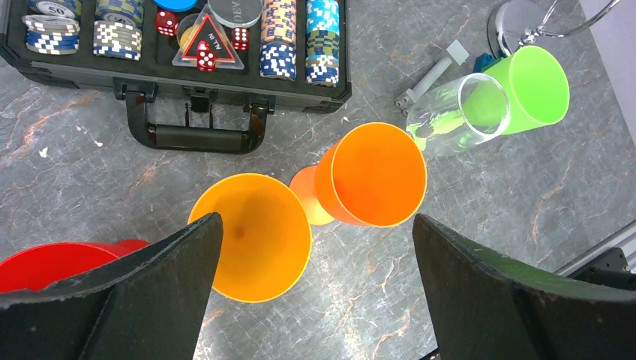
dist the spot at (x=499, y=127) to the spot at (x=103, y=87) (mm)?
~388 millimeters
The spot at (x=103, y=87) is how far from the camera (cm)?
~33.0 centimeters
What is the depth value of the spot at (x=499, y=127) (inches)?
~11.2 inches
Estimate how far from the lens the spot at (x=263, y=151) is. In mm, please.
~391 millimeters
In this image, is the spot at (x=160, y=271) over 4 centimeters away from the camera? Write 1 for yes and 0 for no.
1
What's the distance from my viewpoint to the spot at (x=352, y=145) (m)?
~0.285 meters
